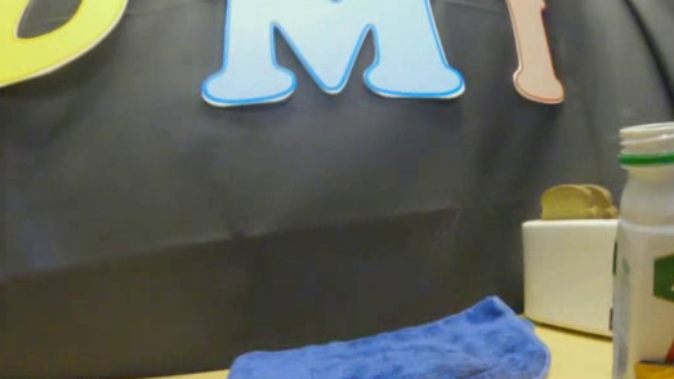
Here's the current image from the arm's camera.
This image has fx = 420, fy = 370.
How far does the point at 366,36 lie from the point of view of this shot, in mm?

654 mm

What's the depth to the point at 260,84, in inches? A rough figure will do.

24 in

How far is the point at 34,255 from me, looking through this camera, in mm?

492 mm

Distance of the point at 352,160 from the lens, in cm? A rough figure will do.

63 cm

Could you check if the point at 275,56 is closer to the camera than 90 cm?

yes

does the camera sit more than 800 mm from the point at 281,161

no

